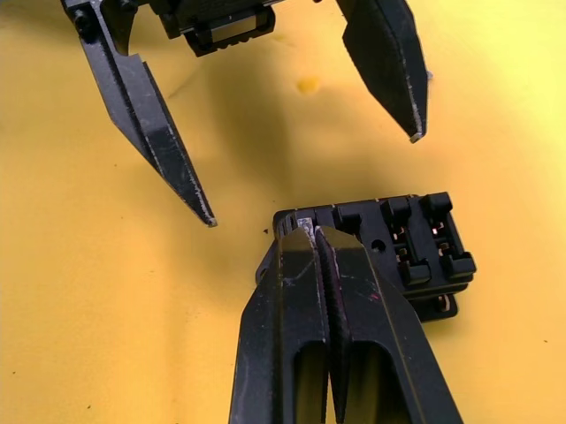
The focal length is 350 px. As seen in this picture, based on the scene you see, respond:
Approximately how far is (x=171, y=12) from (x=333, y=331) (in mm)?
122

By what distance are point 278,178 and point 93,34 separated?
84 millimetres

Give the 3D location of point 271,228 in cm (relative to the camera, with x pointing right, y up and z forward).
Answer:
(-0.5, -0.8, 14.4)

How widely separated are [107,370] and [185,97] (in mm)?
118

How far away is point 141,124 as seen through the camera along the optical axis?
100mm

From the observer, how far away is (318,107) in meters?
0.17

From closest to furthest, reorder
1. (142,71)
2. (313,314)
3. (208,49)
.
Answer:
(313,314) < (142,71) < (208,49)

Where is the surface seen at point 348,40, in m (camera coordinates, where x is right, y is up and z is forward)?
(0.024, 0.065, 0.132)

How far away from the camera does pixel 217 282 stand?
0.13 meters

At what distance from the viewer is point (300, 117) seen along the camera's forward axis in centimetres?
16.7

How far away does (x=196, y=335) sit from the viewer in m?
0.13

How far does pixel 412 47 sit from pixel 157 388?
14.3cm

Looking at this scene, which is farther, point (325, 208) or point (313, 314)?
point (325, 208)

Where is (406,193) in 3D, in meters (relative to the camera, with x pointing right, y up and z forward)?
(0.054, 0.007, 0.153)

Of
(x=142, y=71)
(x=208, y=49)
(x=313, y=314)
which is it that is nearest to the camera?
(x=313, y=314)

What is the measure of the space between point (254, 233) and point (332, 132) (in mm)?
62

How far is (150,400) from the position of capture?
11.6 cm

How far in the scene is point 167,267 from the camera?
135mm

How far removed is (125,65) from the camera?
0.337ft

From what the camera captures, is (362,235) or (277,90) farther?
(277,90)

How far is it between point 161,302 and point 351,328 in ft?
0.30

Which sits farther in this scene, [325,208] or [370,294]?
[325,208]

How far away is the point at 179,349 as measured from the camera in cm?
12.3
